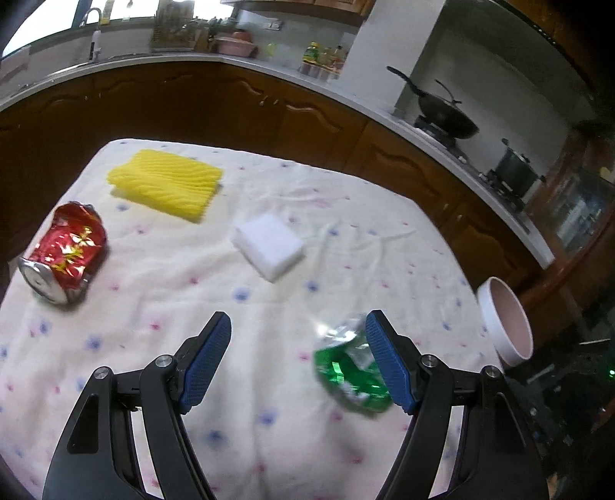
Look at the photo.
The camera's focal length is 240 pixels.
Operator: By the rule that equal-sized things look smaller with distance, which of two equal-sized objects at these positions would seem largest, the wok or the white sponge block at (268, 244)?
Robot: the white sponge block
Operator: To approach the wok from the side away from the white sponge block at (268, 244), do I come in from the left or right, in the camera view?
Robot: right
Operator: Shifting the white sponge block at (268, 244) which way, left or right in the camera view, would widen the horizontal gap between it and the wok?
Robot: left
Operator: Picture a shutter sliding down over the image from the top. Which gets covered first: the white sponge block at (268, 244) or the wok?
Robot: the wok
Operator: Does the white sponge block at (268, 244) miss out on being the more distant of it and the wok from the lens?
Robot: yes
